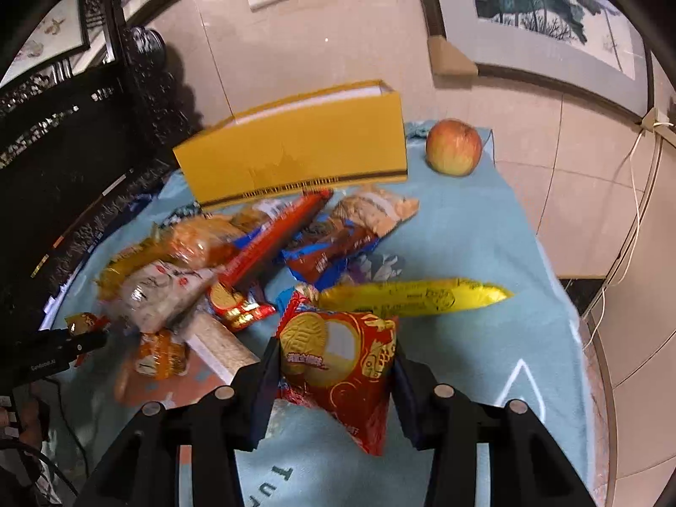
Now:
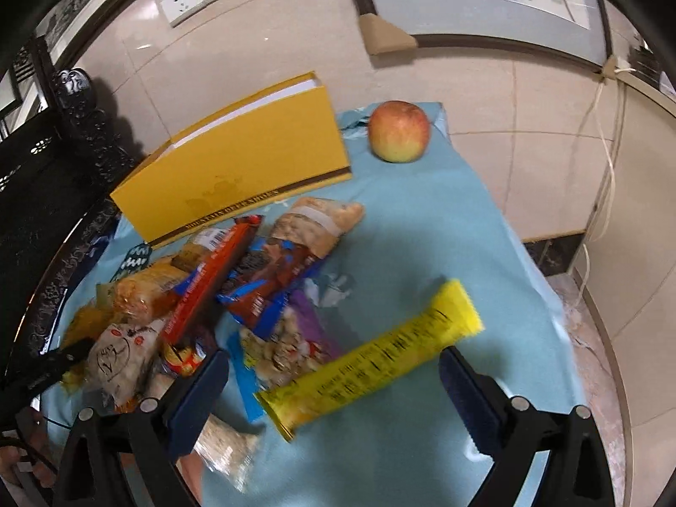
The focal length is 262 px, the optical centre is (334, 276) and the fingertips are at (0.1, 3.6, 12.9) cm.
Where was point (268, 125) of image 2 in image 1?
[342, 118]
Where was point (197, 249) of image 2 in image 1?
[256, 214]
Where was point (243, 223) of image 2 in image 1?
[313, 194]
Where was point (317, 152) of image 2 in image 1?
[380, 151]
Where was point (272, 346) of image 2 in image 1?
[326, 303]
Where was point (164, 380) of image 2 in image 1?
[209, 320]
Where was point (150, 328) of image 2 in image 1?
[197, 274]
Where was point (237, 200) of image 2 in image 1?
[299, 180]
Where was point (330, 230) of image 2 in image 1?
[390, 215]
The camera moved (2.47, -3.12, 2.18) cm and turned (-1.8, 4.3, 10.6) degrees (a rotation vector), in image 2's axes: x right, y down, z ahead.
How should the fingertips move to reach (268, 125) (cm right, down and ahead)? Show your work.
In image 1: (342, 118)
Lens distortion: too large to triangulate
Depth by eye ≈ 23.5 cm
Right of the camera ≈ -7.0 cm
Down from the camera ≈ -15.9 cm
Offset = (right, down, depth) − fingertips = (-7.0, -15.9, 23.5) − (0.1, 3.6, 12.9) = (-7.1, -19.5, 10.6) cm
Between the fingers? no
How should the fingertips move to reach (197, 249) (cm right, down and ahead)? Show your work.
In image 1: (256, 214)
Lens distortion: large, but it mostly cancels out here
Without the rotation = (256, 214) rotated by (1.8, -4.3, -10.6) degrees = (222, 221)
Parallax in y = 221 − 249 = -28 px
Pixels from centre = 221 − 276 = -55 px
Depth = (focal length × move down − pixels from centre × move ahead) ÷ parallax = (262 × (-3.12) − (-55) × 2.18) ÷ (-28) = (-817.44 − (-119.9)) ÷ (-28) = -697.54 ÷ (-28) = 24.9 cm
Right of the camera ≈ -14.5 cm
Down from the camera ≈ -2.9 cm
Offset = (right, down, depth) − fingertips = (-14.5, -2.9, 24.9) − (0.1, 3.6, 12.9) = (-14.6, -6.5, 12.0) cm
Between the fingers? no
